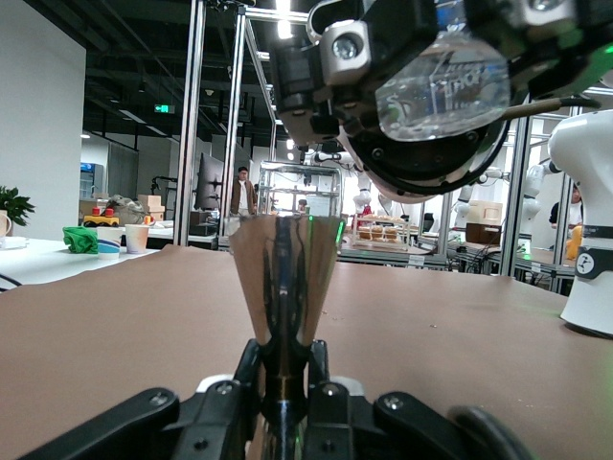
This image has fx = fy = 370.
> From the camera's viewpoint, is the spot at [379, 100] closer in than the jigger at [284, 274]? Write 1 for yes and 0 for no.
0
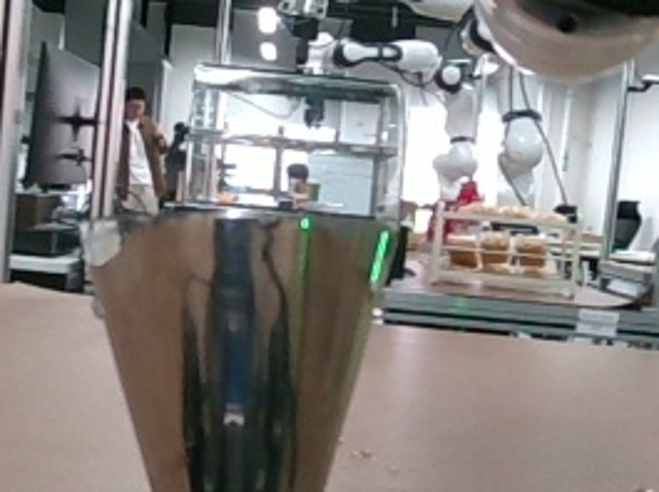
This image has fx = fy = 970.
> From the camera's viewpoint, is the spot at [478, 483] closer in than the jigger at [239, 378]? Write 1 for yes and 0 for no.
0
